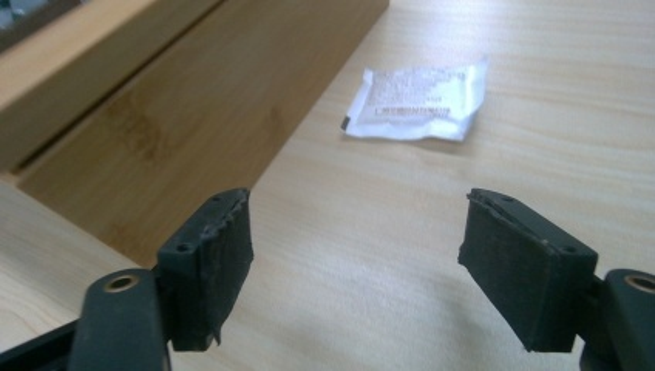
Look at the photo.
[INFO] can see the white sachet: True.
